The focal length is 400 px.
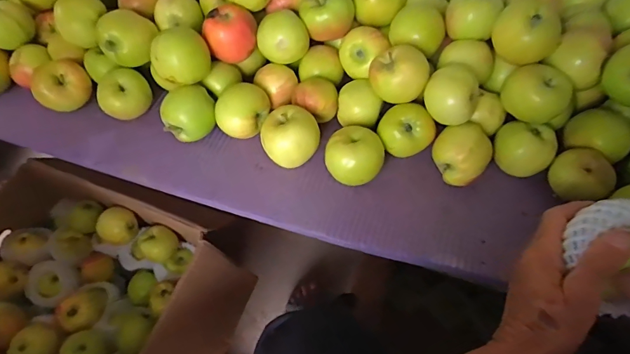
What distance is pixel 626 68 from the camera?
16.17 inches

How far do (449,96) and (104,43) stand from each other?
41.3cm

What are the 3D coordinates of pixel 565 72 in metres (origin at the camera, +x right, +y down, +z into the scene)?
(0.274, -0.115, 0.436)

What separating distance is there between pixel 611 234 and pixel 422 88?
0.228 metres

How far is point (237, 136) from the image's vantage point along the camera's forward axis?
49.0cm

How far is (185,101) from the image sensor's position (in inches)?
18.59

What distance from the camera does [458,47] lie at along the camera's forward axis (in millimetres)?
457

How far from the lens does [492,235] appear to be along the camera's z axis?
43.3cm

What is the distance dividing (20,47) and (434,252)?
59.8 cm

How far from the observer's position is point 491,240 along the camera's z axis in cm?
42.7

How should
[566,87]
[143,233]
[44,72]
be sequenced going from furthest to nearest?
[143,233]
[44,72]
[566,87]

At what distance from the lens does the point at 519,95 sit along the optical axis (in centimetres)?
42.9

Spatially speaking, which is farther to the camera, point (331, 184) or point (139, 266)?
point (139, 266)

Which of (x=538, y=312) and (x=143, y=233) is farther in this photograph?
(x=143, y=233)

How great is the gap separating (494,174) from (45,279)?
0.732m

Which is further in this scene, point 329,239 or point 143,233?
point 143,233

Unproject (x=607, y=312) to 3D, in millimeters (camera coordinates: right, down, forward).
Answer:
(220, 102, 301)

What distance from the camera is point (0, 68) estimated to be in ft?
1.775

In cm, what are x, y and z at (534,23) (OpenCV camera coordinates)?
(22.9, -16.1, 41.6)

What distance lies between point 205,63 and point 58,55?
23.4 cm

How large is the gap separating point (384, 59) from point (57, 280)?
0.661 metres

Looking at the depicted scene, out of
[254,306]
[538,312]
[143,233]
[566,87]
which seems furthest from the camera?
[254,306]

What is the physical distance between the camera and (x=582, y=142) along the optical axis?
449 millimetres
